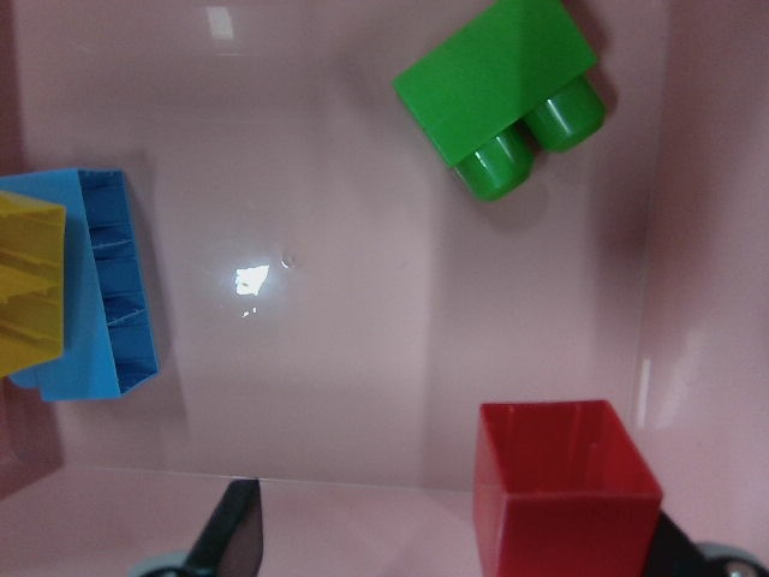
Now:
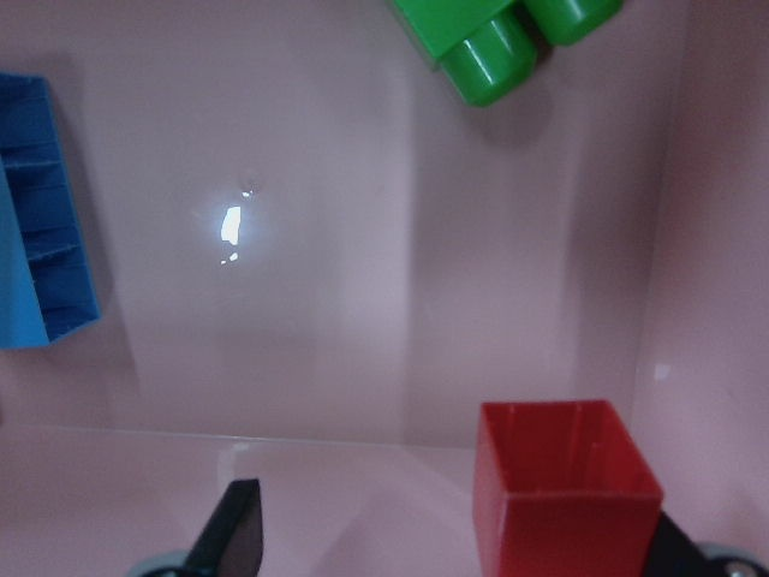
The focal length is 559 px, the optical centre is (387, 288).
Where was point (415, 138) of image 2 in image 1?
[433, 223]
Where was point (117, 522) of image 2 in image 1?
[173, 553]
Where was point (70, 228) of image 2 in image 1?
[138, 296]
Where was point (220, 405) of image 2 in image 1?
[259, 450]
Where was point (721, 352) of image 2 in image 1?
[693, 410]
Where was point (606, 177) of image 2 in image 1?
[596, 256]
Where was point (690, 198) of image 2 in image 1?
[666, 277]
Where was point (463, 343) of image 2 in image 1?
[474, 397]
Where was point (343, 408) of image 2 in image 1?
[368, 454]
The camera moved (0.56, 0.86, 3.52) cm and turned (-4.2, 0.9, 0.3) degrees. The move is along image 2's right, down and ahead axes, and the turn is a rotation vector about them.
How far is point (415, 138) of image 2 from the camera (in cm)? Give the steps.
Same point in image 1: (433, 223)
Lens distortion: small
Without the rotation = (433, 223) rotated by (4.2, -0.9, -0.3) degrees = (424, 181)
Disparity in y = 181 - 138 = 43 px
Pixels from centre = 181 - 288 = -107 px
Depth = (focal length · move down - pixels from centre · move ahead) / disparity = (559 · 0.86 - (-107) · 3.52) / 43 = (480.74 - (-376.64)) / 43 = 857.38 / 43 = 19.9 cm
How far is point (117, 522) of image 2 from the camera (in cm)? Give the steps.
Same point in image 1: (173, 553)
Lens distortion: small
Without the rotation = (173, 553) rotated by (4.2, -0.9, -0.3) degrees = (171, 507)
Disparity in x = 171 - 117 = 54 px
Pixels from centre = 171 - 387 = -216 px
Depth = (focal length · move right - pixels from centre · move ahead) / disparity = (559 · 0.56 - (-216) · 3.52) / 54 = (313.04 - (-760.32)) / 54 = 1073.36 / 54 = 19.9 cm
